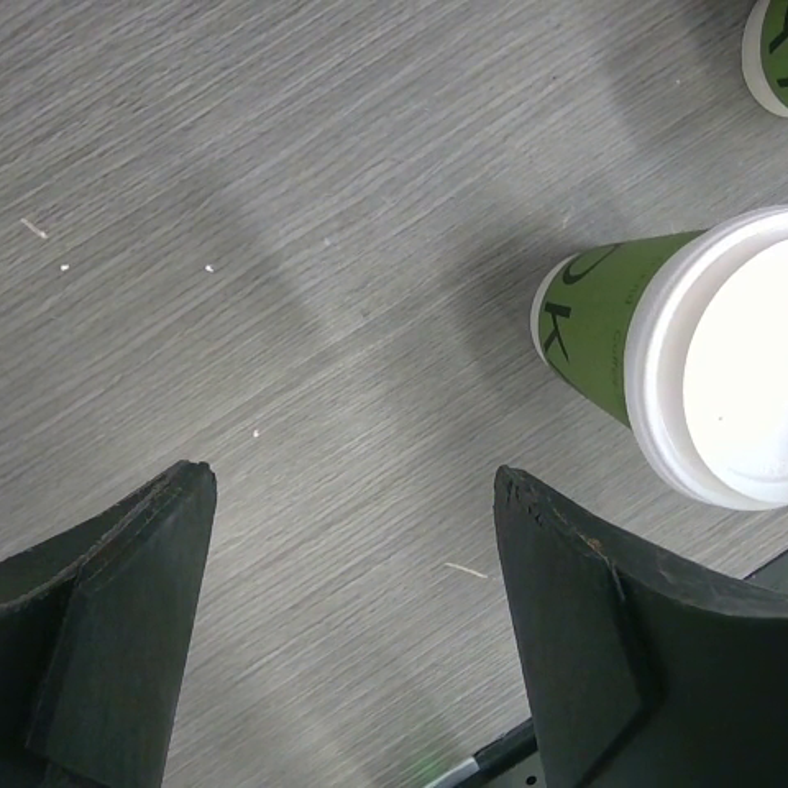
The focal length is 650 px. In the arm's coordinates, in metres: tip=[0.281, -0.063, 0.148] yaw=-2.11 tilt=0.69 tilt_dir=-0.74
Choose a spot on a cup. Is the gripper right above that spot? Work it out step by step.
Cup: pixel (731, 340)
Spot straight below the gripper: (303, 377)
Error right in the picture ≈ 0.108 m
Error up in the picture ≈ 0.028 m
Picture right, in the arm's axes = (cos(yaw), sin(yaw)) = (cos(-2.11), sin(-2.11)) = (-0.513, -0.858)
Picture up, in the arm's axes = (-sin(yaw), cos(yaw)) = (0.858, -0.513)
Move = error right · picture right + error up · picture up = 0.108 · (-0.513, -0.858) + 0.028 · (0.858, -0.513) = (-0.031, -0.107) m
New position = tip + move = (0.281, -0.063) + (-0.031, -0.107) = (0.250, -0.170) m
Length of the move = √((-0.031)² + (-0.107)²) = 0.111 m
Lined up (within 0.02 m)? 0.111 ≥ 0.02, so no
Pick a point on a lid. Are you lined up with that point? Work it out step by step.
Lid: pixel (785, 384)
Spot straight below the gripper: (303, 377)
Error right in the picture ≈ 0.127 m
Error up in the picture ≈ 0.015 m
Picture right, in the arm's axes = (cos(yaw), sin(yaw)) = (cos(-2.11), sin(-2.11)) = (-0.513, -0.858)
Picture up, in the arm's axes = (-sin(yaw), cos(yaw)) = (0.858, -0.513)
Move = error right · picture right + error up · picture up = 0.127 · (-0.513, -0.858) + 0.015 · (0.858, -0.513) = (-0.052, -0.117) m
New position = tip + move = (0.281, -0.063) + (-0.052, -0.117) = (0.229, -0.180) m
Length of the move = √((-0.052)² + (-0.117)²) = 0.128 m
Lined up (within 0.02 m)? 0.128 ≥ 0.02, so no
